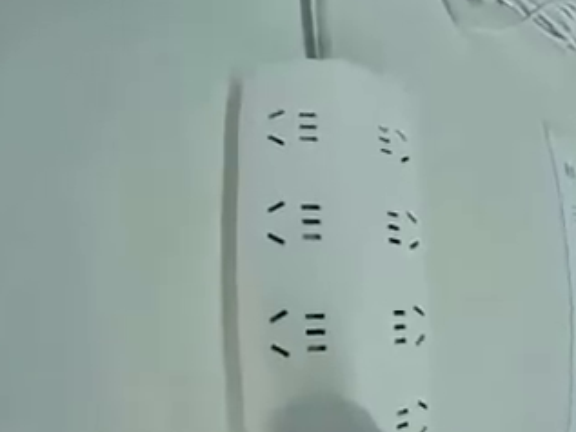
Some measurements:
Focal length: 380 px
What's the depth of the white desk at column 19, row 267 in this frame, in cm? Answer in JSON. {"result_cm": 13.9}
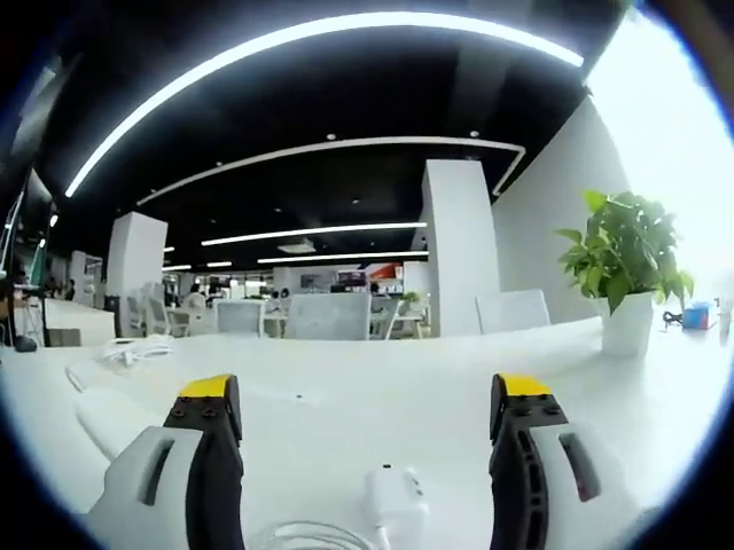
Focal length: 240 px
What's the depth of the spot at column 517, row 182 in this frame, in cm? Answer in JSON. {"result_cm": 249.6}
